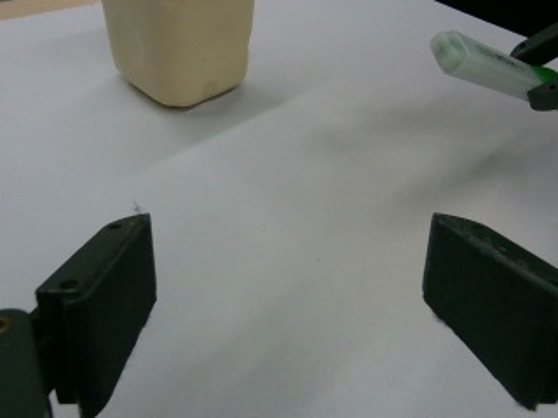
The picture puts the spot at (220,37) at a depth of 24.8 cm.
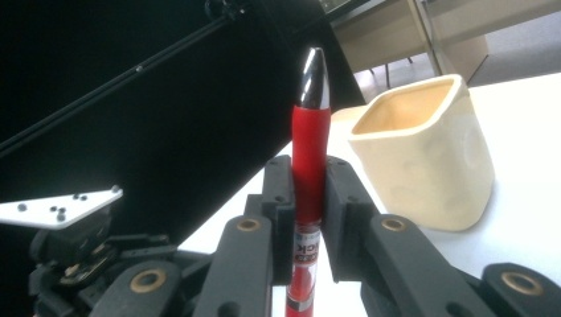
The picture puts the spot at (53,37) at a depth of 101.9 cm.
